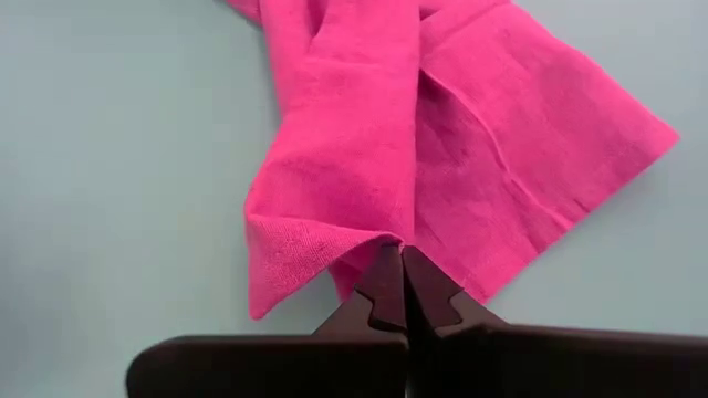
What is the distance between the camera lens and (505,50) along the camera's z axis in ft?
0.611

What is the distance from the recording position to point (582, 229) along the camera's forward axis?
0.175 m

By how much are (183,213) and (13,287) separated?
0.228ft

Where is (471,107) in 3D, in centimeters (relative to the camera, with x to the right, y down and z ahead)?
(5.6, -4.6, 17.6)

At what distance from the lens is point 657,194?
0.186 meters

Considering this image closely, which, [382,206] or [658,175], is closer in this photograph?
[382,206]

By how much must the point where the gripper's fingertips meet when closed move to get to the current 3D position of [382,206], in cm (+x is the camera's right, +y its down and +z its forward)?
(-0.2, -1.7, 2.4)

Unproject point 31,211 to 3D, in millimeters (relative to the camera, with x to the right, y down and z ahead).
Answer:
(-146, 5, 157)

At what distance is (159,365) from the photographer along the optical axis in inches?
1.32

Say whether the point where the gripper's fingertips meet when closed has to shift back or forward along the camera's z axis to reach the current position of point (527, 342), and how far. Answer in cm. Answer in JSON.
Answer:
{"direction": "back", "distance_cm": 7.4}

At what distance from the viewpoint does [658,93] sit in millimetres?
213

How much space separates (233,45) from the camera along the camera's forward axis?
202 millimetres

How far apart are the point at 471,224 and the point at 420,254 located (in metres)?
0.079

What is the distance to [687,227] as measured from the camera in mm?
180

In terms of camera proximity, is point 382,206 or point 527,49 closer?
point 382,206

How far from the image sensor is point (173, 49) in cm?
19.8

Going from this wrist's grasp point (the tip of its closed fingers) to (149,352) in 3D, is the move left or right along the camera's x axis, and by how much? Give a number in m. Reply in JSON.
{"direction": "left", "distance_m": 0.030}

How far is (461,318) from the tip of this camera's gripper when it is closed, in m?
0.047

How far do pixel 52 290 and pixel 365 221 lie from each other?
0.434 ft

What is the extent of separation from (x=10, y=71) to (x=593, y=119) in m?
0.298

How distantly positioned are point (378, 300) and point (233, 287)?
0.334ft

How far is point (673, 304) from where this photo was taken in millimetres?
163

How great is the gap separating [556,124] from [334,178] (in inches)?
4.72

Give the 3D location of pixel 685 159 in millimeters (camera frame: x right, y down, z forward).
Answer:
(181, -23, 196)
